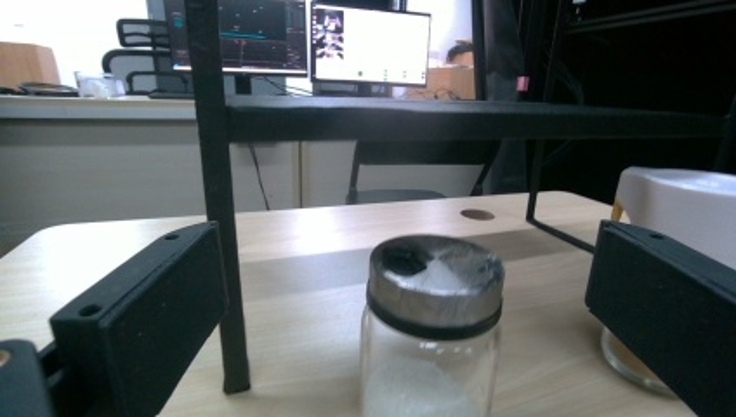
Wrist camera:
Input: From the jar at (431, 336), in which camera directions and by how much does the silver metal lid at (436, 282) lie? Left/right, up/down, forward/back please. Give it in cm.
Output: 0.2 cm right, 2.1 cm up and 0.1 cm forward
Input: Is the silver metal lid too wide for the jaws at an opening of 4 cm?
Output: yes
